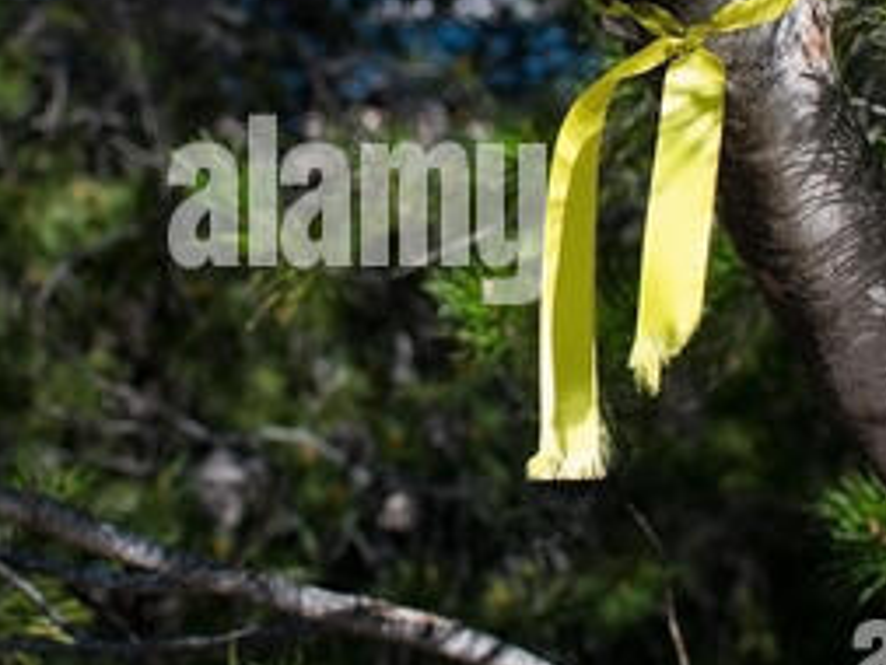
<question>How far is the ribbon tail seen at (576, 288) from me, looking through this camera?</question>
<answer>About 141.3 cm.</answer>
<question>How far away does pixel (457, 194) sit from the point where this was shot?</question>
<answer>168.0 cm from the camera.</answer>
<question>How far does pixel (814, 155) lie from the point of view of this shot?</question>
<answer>137.4 cm.</answer>
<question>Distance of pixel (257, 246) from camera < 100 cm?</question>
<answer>nope</answer>
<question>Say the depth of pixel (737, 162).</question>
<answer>I'd say 137.8 cm.</answer>
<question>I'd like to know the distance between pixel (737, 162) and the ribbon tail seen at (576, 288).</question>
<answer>They're about 9.4 cm apart.</answer>
